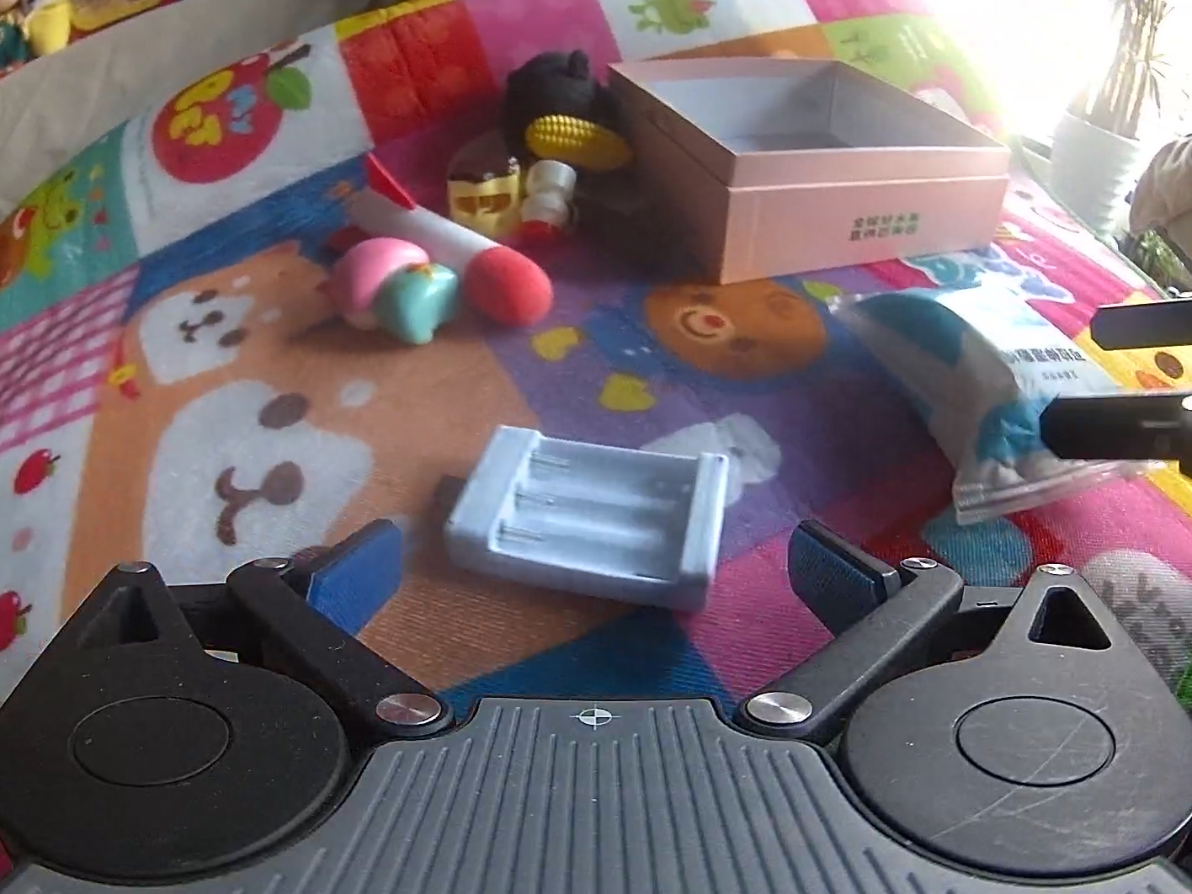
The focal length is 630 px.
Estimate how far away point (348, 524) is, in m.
0.195
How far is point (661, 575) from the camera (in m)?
0.163
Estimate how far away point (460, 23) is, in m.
0.416
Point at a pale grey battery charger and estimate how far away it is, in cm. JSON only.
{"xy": [592, 526], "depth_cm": 17.8}
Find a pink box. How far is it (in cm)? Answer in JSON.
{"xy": [827, 189], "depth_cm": 28.3}
